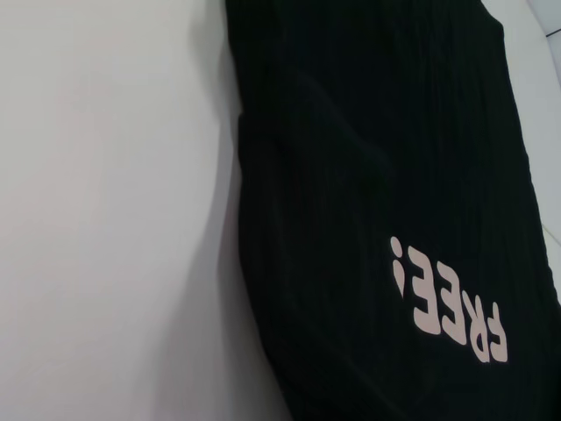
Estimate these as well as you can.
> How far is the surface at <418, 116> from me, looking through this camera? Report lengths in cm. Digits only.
41.6
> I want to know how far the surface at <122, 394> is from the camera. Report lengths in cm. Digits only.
16.4
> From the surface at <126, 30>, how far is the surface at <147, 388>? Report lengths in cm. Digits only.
13.4
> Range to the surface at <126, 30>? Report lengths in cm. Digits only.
21.0
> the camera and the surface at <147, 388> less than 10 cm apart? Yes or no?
no
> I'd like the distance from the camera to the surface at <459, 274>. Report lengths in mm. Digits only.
393
